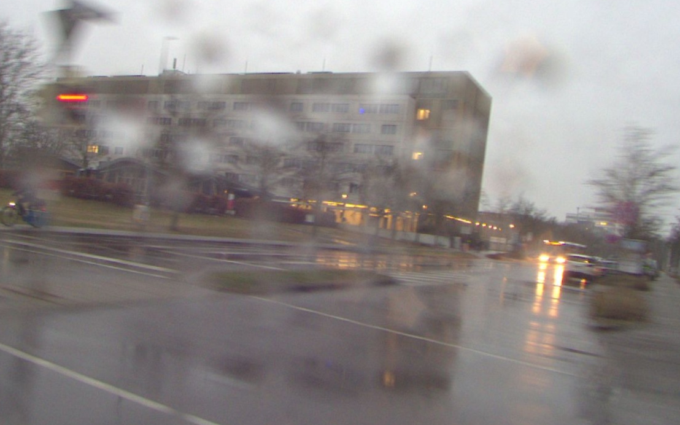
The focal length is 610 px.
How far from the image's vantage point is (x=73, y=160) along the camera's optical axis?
27.1 ft

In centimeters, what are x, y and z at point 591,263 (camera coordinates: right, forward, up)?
(1511, 3856, -299)

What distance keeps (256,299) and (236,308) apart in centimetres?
145

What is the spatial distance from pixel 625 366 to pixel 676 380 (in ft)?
3.55

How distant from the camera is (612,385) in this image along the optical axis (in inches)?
336

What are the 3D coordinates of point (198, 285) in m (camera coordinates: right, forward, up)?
(-2.78, 11.60, -1.37)

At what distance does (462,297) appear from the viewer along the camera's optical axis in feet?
57.5

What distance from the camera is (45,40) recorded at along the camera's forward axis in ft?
26.5

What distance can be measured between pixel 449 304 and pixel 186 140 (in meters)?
21.9

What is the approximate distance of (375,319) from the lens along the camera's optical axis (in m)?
11.1

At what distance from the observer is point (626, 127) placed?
82.7 ft

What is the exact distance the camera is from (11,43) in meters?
27.0

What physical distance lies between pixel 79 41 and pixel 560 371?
821cm

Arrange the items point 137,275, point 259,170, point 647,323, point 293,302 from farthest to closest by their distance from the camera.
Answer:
point 259,170 > point 647,323 > point 137,275 > point 293,302

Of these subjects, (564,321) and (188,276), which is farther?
(564,321)

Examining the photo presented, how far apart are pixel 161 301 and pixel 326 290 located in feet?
18.0

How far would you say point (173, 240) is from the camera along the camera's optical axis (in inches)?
1084

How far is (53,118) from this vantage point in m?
8.03

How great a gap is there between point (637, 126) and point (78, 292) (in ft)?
75.3

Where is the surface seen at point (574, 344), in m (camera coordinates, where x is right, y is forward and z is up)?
(4.48, 12.19, -2.45)

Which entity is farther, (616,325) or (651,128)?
(651,128)

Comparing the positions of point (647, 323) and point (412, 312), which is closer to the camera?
point (412, 312)

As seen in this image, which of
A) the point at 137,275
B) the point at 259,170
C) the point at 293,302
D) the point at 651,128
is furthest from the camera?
the point at 259,170
